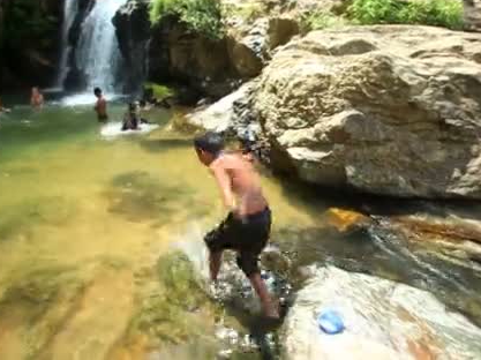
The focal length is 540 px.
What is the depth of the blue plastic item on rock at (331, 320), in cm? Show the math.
Edge pixels: (317, 321), (344, 321)
Physical span ≈ 21.1 cm
Span in pixels = 344 − 317 = 27 px
Depth = focal length × physical span / span in pixels = 540 × 21.1 / 27 = 422.0 cm
